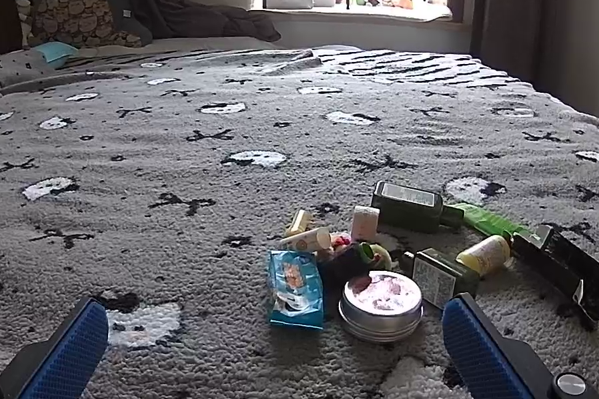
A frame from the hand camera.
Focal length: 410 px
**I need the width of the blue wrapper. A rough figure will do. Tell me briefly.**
That'd be about 4 centimeters.

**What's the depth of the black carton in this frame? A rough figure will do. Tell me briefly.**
Its depth is about 30 centimeters.

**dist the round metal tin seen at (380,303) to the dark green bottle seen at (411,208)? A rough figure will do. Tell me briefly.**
16 centimeters

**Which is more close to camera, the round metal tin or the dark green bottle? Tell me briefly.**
Closer: the round metal tin

